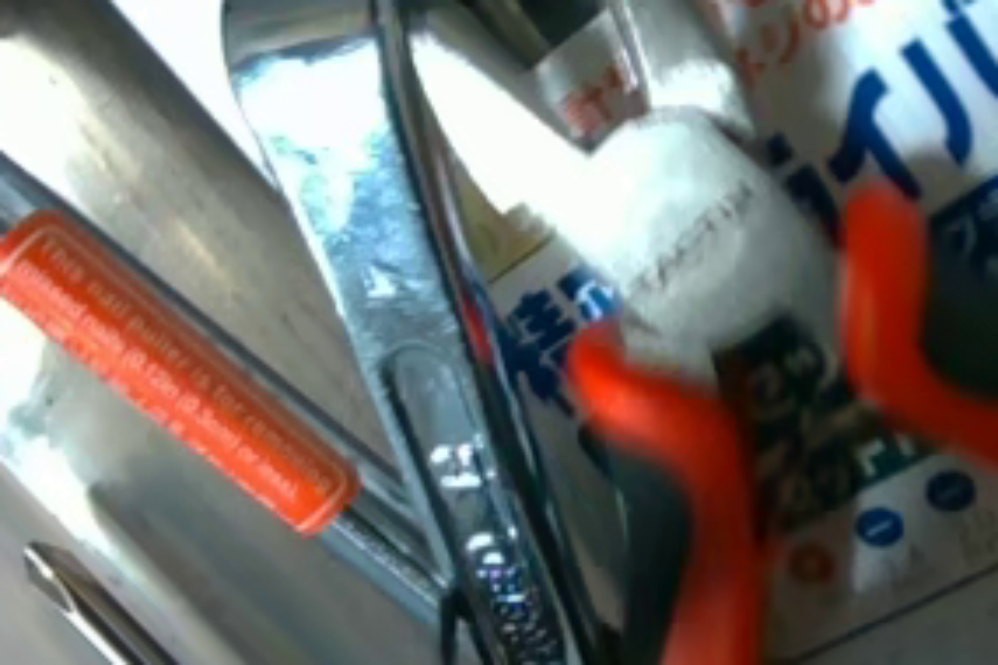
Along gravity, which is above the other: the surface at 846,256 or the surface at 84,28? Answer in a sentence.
Of the surface at 846,256 and the surface at 84,28, the surface at 846,256 is higher.
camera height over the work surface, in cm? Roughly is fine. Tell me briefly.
The lens's height over the work surface is 10 centimeters.
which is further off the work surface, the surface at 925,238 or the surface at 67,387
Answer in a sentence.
Of the surface at 925,238 and the surface at 67,387, the surface at 925,238 is higher.
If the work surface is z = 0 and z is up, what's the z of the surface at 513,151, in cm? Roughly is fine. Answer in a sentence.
Relative to the work surface, the height of the surface at 513,151 is 3 centimeters.
